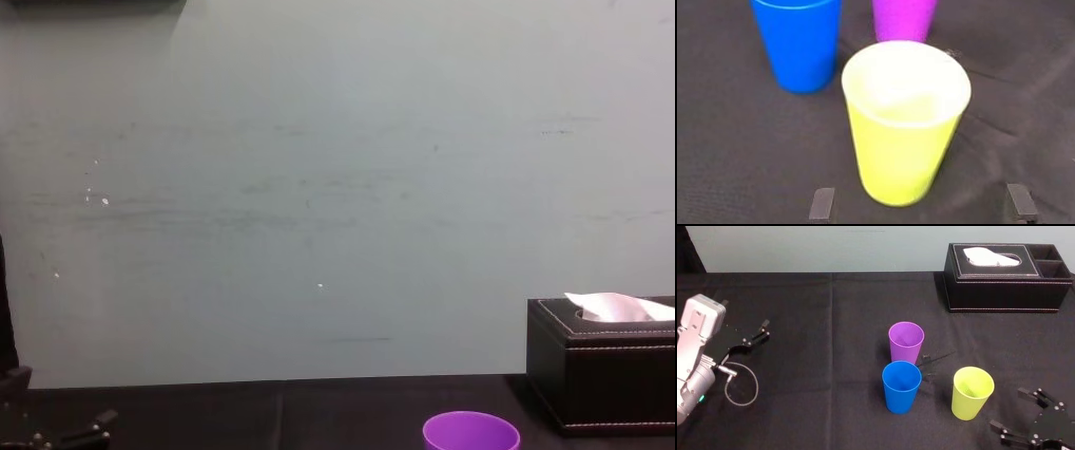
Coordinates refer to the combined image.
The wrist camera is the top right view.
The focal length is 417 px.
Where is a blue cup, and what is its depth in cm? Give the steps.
Pixel: (797, 24)
Opposite edges: (761, 38), (841, 11)
Size in the image = √((841 − 761)² + (38 − 11)²) = 84 px
Actual size ≈ 5.6 cm
Depth = focal length × actual size / size in the image = 417 × 5.6 / 84 = 27.8 cm
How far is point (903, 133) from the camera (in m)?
0.188
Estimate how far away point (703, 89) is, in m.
0.307
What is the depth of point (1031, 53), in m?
0.372
